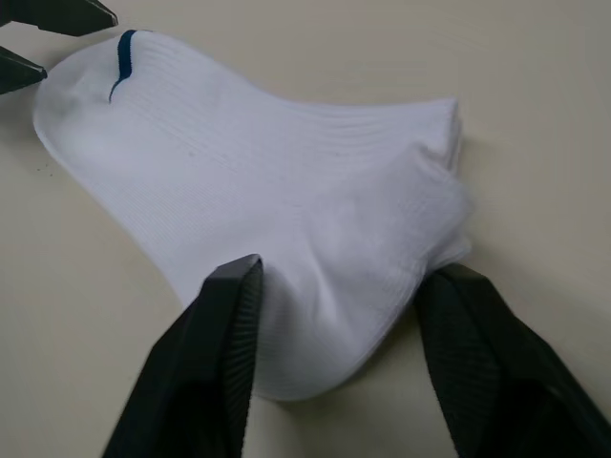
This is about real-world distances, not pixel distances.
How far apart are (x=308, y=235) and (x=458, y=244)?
0.039 metres

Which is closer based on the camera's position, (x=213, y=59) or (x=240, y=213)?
(x=240, y=213)

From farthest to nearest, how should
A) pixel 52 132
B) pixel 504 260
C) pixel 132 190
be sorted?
pixel 52 132 > pixel 132 190 > pixel 504 260

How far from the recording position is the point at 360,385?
8.8 cm

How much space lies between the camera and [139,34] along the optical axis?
0.186 meters

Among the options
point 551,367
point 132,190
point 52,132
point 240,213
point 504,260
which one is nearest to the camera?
point 551,367

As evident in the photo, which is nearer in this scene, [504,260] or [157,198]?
[504,260]

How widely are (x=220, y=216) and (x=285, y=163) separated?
0.028m

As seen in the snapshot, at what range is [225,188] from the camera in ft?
0.427

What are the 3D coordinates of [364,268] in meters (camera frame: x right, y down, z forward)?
(0.013, 0.009, 0.083)

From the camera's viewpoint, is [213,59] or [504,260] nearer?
[504,260]

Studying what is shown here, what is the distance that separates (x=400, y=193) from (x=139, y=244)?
9.3 cm

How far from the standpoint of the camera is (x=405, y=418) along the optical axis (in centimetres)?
8.2

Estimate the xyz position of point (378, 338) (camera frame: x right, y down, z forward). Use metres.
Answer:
(0.017, 0.025, 0.084)

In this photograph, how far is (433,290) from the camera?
8.2 cm

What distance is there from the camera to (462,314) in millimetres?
71

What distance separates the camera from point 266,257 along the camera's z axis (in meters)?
0.109

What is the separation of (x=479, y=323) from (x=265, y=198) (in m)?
0.074

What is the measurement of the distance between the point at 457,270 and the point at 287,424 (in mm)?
53

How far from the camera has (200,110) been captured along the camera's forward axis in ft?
0.524

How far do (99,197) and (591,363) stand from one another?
167 mm

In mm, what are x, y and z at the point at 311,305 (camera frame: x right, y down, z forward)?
(2, 19, 93)

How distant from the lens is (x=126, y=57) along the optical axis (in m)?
0.187
